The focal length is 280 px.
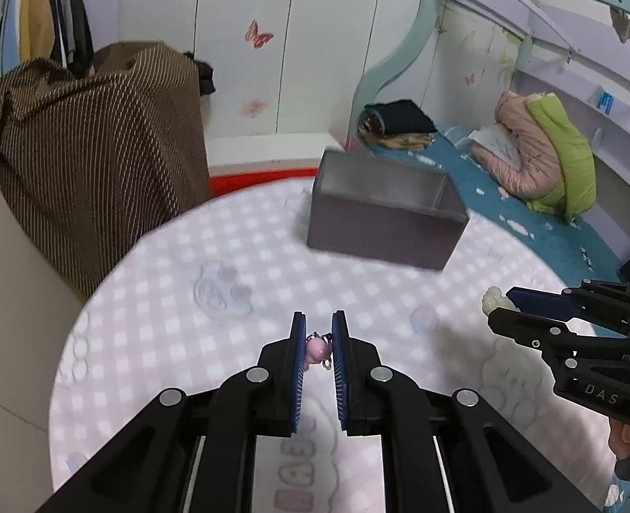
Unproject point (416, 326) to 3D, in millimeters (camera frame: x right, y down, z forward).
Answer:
(84, 59, 220)

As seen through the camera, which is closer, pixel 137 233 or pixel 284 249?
pixel 284 249

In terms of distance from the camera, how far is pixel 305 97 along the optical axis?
3.875 ft

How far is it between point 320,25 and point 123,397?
1.37m

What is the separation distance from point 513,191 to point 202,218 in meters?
1.30

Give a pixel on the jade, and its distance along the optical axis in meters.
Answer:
[493, 300], 0.159 meters

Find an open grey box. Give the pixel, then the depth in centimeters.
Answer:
[384, 216], 23.2 centimeters

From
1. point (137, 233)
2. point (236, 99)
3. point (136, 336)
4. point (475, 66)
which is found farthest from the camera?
point (475, 66)

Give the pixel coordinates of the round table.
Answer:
(144,322)

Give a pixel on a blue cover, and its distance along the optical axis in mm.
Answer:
(524, 211), 976 mm

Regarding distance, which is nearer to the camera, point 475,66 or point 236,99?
point 236,99

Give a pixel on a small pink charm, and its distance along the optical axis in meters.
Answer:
[317, 352], 0.119 meters

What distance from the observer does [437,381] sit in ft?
0.61

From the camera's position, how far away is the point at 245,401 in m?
0.07

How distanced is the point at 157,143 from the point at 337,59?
1014mm

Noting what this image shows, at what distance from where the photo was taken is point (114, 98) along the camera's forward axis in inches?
14.19

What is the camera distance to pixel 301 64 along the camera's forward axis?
105.6 cm

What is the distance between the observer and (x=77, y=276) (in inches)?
24.66

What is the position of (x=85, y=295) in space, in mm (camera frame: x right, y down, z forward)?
(-742, 133, 680)

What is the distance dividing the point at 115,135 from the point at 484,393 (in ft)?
2.16

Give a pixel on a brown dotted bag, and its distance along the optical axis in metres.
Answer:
(98, 147), 0.406 metres

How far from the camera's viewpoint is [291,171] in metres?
1.09

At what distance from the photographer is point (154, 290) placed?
0.715ft
